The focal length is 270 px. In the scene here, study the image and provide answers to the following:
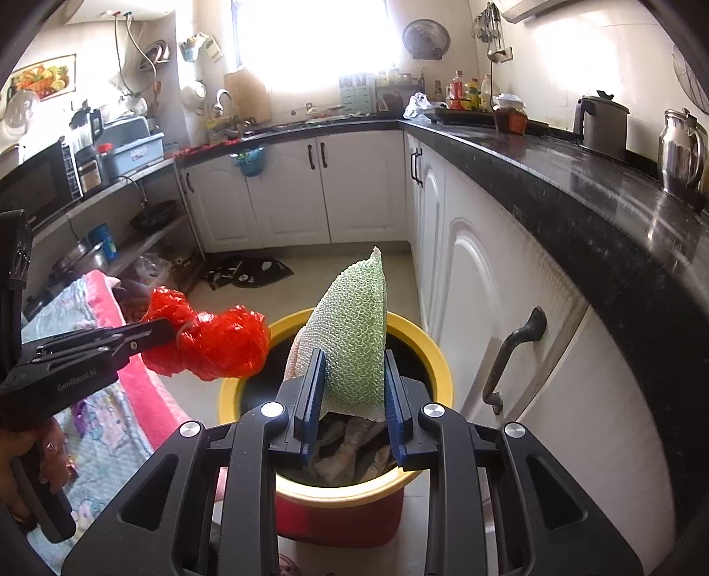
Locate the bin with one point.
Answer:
(337, 443)

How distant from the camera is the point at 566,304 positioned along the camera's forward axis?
4.83 inches

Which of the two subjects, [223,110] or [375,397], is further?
[223,110]

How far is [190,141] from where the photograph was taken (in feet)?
4.601

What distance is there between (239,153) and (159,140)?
0.594 metres

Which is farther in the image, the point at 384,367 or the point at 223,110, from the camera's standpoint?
the point at 223,110

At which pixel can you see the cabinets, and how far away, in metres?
(510, 310), 0.210 metres

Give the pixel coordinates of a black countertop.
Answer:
(576, 186)

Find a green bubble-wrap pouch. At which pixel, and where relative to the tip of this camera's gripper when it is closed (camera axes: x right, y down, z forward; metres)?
(355,328), offset (0.000, -0.020, -0.010)

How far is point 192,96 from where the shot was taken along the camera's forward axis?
1231 mm

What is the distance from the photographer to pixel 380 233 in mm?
1421

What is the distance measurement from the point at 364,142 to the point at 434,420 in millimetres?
1287

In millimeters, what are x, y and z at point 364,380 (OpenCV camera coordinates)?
(5, 37, 107)

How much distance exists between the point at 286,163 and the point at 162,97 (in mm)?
1184

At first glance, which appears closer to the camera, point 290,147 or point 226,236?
point 290,147

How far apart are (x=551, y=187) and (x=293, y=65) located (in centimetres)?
198.5

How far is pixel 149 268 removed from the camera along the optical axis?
1.087m

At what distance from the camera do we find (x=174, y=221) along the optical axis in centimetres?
127.4

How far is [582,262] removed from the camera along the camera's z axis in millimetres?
78

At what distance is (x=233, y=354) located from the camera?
16.3 cm

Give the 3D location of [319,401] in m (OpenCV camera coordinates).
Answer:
(-0.012, 0.041, 0.095)
